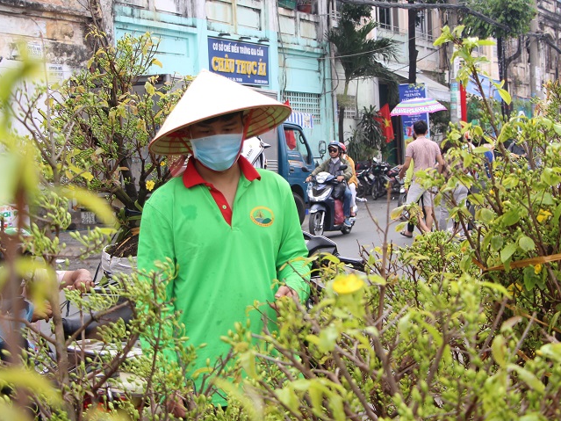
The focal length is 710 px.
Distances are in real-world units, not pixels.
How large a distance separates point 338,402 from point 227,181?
155cm

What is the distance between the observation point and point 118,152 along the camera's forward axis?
4480 mm

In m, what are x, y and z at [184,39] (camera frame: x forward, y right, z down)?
(16.57, -2.24, -3.98)

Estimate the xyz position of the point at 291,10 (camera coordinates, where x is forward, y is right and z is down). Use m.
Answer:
(19.81, 0.32, -5.58)

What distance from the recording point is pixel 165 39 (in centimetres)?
1600

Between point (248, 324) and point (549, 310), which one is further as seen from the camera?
point (549, 310)

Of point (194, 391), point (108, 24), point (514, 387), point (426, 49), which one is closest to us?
point (514, 387)

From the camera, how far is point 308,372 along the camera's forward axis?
1.21 meters

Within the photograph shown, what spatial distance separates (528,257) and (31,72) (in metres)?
1.77

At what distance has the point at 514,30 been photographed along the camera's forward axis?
75.6ft

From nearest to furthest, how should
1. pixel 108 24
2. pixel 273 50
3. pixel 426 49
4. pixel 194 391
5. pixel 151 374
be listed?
1. pixel 151 374
2. pixel 194 391
3. pixel 108 24
4. pixel 273 50
5. pixel 426 49

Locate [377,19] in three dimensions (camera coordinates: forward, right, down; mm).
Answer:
(23072, 3159, -6231)

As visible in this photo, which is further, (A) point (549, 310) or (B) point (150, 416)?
(A) point (549, 310)

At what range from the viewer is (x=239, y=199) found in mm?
2421

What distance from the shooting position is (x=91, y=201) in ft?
2.39

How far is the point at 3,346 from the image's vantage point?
321 cm

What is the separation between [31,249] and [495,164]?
139cm

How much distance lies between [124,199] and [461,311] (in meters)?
3.53

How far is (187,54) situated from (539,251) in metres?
15.4

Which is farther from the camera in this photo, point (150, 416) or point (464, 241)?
point (464, 241)

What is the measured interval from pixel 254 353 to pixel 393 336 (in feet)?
2.73

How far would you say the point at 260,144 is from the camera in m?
9.59

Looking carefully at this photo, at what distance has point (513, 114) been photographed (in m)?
2.10
